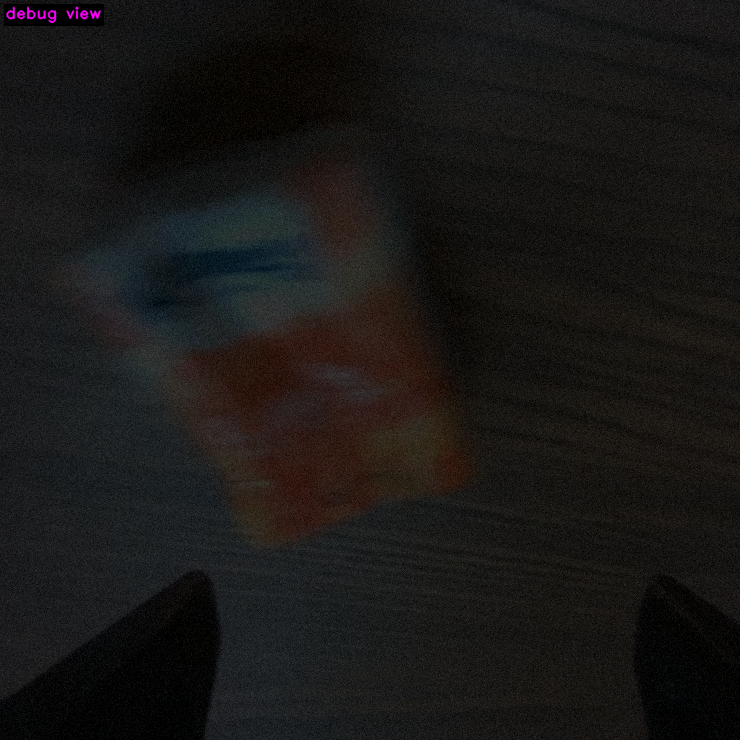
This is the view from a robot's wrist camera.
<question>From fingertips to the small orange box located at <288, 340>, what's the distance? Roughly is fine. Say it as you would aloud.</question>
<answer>five centimetres</answer>
